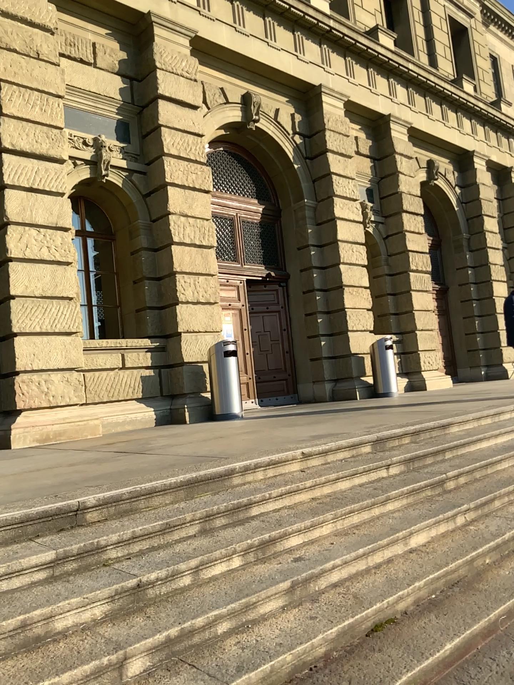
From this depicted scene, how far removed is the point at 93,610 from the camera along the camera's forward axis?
2.43m

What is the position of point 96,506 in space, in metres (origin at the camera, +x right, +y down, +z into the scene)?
(-0.89, 0.95, 3.17)

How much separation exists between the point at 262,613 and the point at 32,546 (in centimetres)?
115

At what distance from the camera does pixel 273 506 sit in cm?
359

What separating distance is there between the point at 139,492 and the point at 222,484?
0.57 metres

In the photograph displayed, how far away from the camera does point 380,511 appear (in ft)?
12.4

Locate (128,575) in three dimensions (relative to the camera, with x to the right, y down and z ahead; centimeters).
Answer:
(-60, 113, 266)

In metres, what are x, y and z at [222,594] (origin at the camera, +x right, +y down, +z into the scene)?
(-0.16, 1.22, 2.68)

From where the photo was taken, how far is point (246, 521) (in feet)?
11.0

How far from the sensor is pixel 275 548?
3119mm

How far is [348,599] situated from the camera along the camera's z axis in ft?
9.28

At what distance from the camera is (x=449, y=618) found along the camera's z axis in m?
2.76

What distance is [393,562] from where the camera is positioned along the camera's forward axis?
10.6 ft

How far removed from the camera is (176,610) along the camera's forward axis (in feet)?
8.27
